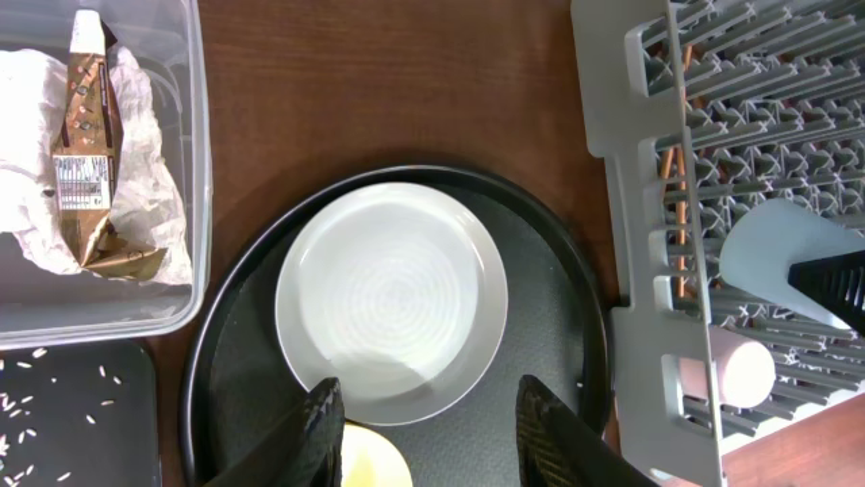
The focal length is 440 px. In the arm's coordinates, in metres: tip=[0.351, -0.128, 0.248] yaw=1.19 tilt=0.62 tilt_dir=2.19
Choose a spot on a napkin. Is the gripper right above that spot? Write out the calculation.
Napkin: at (29, 149)
Spot straight below the gripper: (311, 306)
Gap right in the picture ≈ -0.159 m
Gap up in the picture ≈ 0.094 m
Picture right, in the arm's axes = (cos(yaw), sin(yaw)) = (cos(1.19), sin(1.19)) = (0.372, 0.928)
Picture up, in the arm's axes = (-sin(yaw), cos(yaw)) = (-0.928, 0.372)
Move = gap right × picture right + gap up × picture up = -0.159 × (0.372, 0.928) + 0.094 × (-0.928, 0.372) = (-0.146, -0.113) m
Goal = tip + move = (0.351, -0.128) + (-0.146, -0.113) = (0.205, -0.241) m
Distance to move = √((-0.146)² + (-0.113)²) = 0.185 m
Lined up (within 0.02 m)? 0.185 ≥ 0.02, so no
